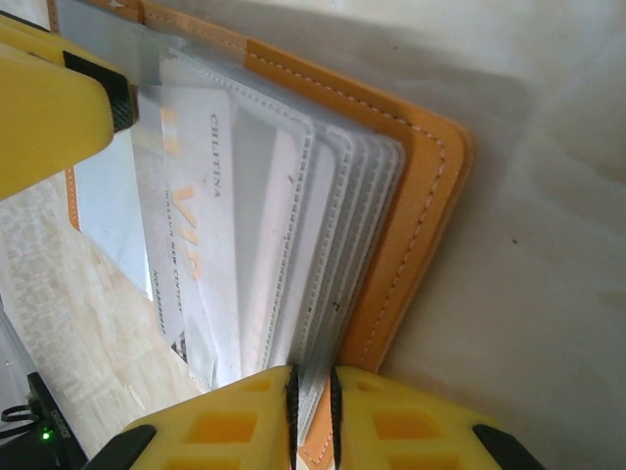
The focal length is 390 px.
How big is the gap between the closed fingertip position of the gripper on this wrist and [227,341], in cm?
2.6

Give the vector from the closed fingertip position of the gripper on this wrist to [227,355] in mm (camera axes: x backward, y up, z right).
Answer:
(-11, 4, -24)

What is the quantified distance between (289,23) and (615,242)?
0.076m

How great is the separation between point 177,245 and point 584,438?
0.326 ft

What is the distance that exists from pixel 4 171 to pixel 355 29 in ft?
0.243

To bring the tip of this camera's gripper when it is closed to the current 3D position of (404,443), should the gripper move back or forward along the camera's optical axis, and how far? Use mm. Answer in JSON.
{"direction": "back", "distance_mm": 34}

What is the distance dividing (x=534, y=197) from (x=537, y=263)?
0.011 metres

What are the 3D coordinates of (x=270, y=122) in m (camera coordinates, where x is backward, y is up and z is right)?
(-0.069, 0.021, -0.008)

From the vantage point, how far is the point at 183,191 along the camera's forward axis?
9.8cm

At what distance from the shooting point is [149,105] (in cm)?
10.0

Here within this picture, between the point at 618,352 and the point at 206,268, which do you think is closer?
the point at 618,352

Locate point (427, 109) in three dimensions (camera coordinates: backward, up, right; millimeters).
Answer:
(-70, 24, 21)

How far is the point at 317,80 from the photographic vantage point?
0.247ft

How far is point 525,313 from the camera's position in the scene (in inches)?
2.62

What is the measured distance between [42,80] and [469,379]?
103 mm

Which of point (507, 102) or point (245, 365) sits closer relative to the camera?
point (507, 102)

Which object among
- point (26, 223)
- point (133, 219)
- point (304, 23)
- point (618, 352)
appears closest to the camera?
point (618, 352)

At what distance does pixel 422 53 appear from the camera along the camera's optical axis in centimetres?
6.8

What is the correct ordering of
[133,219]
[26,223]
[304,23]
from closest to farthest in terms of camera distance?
[304,23]
[133,219]
[26,223]

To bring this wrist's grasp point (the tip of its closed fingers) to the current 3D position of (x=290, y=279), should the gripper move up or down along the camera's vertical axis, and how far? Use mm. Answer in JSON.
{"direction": "up", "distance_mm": 27}

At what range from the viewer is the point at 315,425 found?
99 mm

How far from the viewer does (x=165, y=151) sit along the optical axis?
0.099 metres

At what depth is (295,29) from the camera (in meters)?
0.085

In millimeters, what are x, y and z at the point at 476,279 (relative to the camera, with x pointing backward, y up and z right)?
(-71, -7, 30)

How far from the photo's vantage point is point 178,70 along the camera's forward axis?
0.285ft

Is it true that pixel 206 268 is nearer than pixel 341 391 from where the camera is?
No

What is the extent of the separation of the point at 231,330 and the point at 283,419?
0.106 feet
